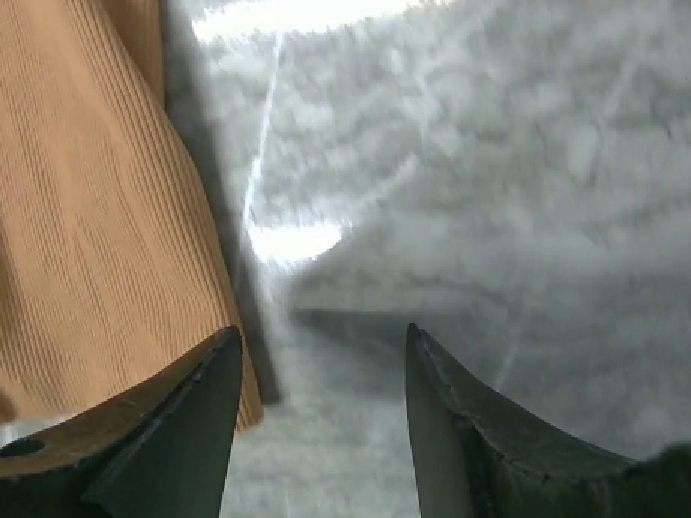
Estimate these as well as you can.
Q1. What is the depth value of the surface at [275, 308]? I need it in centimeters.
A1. Depth: 16.3 cm.

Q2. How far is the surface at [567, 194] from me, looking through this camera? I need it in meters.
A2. It's 0.127 m away.

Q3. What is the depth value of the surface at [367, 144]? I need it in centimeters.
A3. Its depth is about 14.0 cm.

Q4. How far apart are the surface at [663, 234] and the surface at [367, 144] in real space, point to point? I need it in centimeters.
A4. My estimate is 6.7 cm.

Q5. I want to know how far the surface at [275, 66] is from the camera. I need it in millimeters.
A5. Close to 142 mm.

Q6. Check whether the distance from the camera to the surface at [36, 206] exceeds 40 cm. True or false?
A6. false

